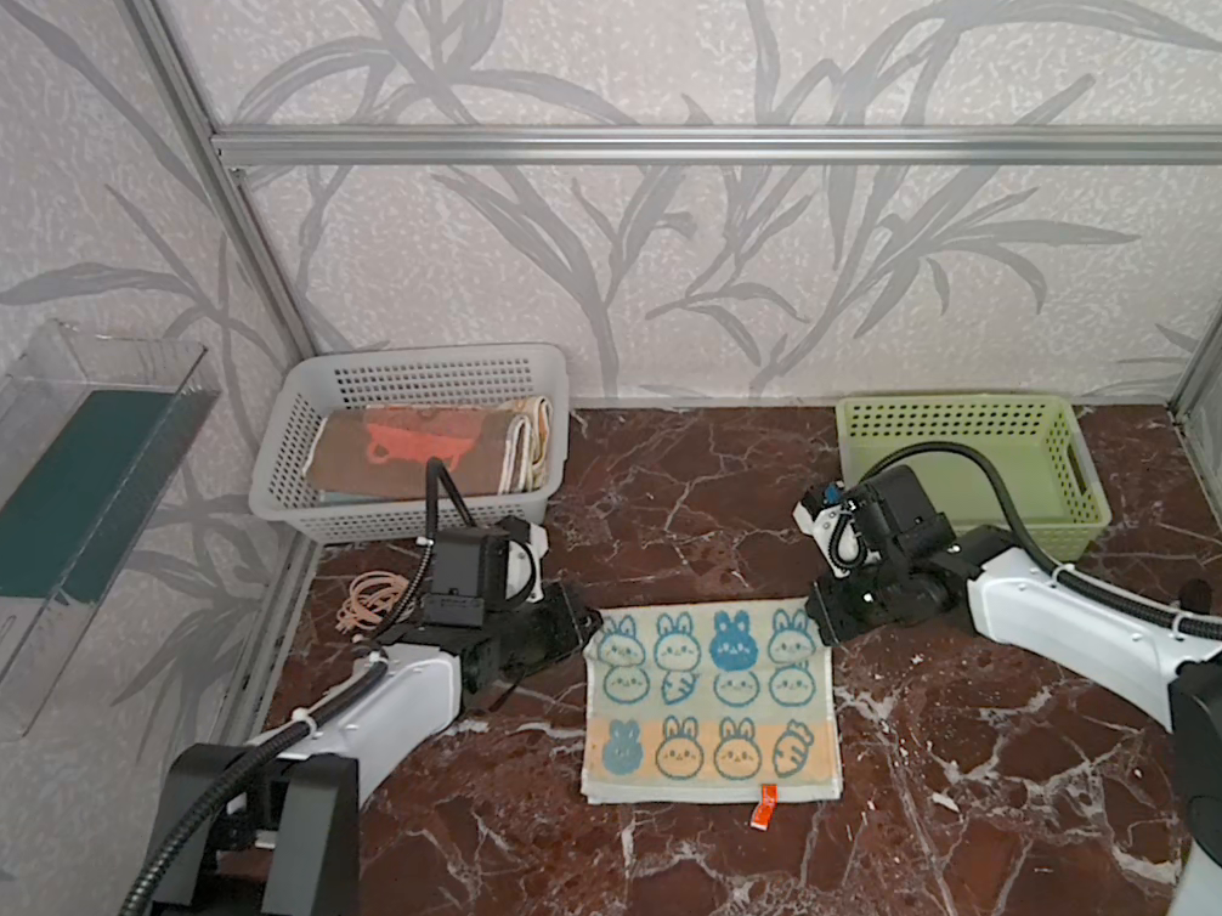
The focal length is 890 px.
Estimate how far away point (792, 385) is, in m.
1.281
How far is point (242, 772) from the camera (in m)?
0.454
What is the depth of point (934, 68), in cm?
93.5
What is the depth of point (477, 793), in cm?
90.2
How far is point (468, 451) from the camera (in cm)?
110.9
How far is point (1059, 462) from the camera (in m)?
1.141
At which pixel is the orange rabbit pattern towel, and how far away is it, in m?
(529, 453), 1.103 m
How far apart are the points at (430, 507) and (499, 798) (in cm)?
33.4
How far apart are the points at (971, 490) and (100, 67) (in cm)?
87.9
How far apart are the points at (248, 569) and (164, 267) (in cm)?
36.6
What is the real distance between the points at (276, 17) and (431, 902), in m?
0.871
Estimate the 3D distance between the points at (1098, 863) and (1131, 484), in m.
0.507
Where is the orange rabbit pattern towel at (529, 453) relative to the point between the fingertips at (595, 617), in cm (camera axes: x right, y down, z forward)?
-10.7, -17.7, 17.3
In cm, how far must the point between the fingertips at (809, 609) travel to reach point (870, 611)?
13.2
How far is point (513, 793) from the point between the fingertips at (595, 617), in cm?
19.3
